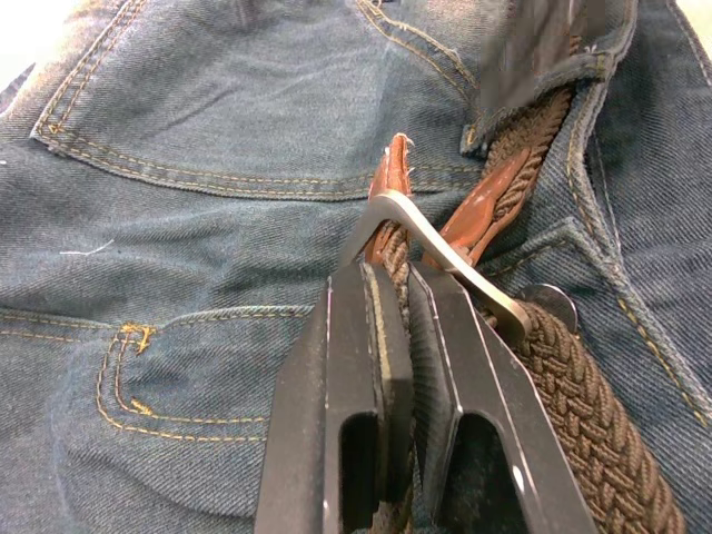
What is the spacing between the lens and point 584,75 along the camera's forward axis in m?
0.102

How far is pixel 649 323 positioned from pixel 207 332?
9.7cm

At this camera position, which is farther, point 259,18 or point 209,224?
point 259,18

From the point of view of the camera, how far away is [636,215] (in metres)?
0.111

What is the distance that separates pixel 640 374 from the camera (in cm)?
8.7

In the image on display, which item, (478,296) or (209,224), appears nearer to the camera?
(478,296)

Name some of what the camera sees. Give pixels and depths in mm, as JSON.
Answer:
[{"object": "dark brown braided belt", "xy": [580, 388], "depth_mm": 76}]

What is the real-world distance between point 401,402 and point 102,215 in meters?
0.124

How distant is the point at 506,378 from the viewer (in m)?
0.062

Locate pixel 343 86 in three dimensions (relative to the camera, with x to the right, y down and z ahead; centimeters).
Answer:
(-0.4, -6.5, 15.7)

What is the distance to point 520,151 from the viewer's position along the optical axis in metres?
0.105

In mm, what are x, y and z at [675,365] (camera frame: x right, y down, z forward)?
(62, 19, 84)

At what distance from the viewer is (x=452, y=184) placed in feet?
0.430

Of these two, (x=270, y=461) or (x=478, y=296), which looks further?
(x=478, y=296)

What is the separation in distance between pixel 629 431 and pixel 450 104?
106 mm

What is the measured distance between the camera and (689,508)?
0.257 feet

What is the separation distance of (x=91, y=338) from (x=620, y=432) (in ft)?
0.415

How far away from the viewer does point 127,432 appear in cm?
10.0
